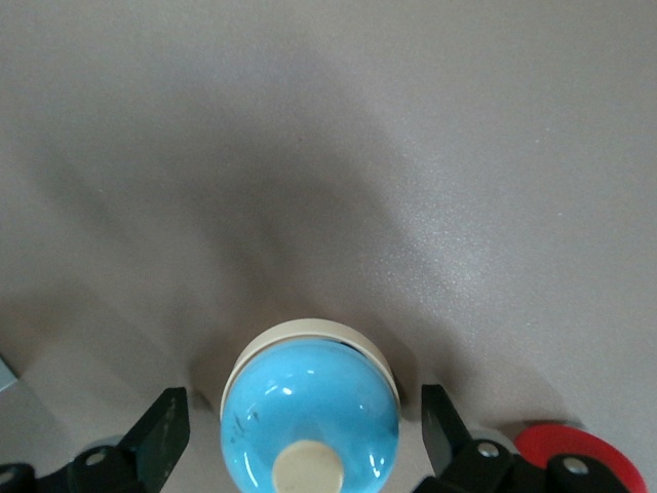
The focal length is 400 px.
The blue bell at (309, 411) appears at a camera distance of 112mm.
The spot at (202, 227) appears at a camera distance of 139mm.
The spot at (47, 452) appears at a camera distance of 151mm.
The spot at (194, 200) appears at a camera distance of 138mm.
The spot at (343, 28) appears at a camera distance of 130mm.
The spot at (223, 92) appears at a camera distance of 133mm.
